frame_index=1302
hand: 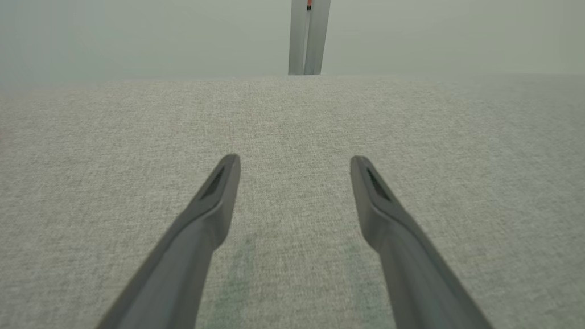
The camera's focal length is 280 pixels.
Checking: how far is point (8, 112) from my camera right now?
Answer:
Maybe 0.21 meters.
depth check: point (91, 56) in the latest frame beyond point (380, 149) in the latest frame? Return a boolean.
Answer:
True
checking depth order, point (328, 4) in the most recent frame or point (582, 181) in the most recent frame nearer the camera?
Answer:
Pretty sure it's point (582, 181) in the most recent frame.
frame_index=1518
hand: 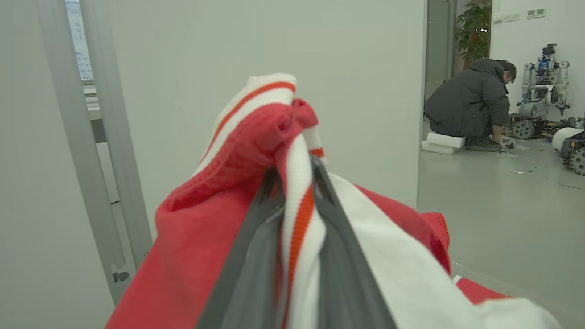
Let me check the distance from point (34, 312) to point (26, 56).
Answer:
Around 0.38 meters.
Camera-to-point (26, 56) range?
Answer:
It's roughly 0.36 meters from the lens.
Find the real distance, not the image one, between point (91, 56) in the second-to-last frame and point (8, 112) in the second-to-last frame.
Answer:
Looks like 0.37 meters.
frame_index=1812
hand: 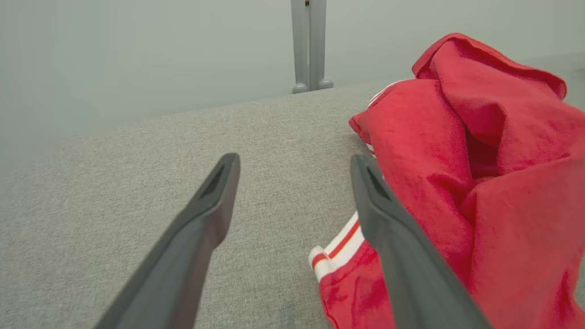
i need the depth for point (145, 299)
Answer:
Somewhere near 0.06 meters.
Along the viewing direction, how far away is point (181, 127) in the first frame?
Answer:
Approximately 0.20 meters.
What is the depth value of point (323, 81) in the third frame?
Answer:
It's about 0.71 meters away.
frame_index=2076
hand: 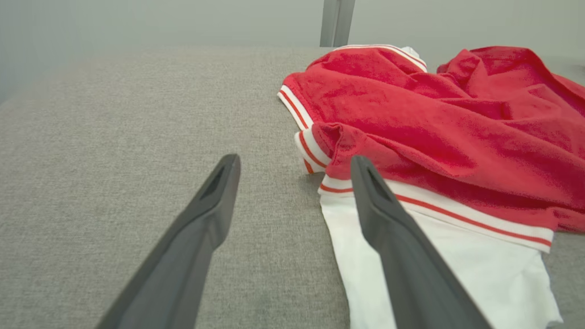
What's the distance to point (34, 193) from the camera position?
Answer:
The camera is 0.20 meters from point (34, 193).
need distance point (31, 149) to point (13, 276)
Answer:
Roughly 0.13 meters.
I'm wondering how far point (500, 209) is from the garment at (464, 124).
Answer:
0.06 meters or so.
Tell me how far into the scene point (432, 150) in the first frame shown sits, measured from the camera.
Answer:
It's 0.19 meters away.
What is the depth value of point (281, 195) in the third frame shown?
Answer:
Close to 0.24 meters.
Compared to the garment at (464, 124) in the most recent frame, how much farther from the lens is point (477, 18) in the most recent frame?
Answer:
That's about 0.52 meters.
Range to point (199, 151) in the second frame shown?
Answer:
The depth is 0.52 meters.
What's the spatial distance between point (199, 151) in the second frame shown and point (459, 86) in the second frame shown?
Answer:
Estimated: 2.83 meters.
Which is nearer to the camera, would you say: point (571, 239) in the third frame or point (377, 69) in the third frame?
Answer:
That's point (571, 239) in the third frame.
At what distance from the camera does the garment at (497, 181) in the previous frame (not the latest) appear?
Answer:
I'd estimate 0.15 meters.
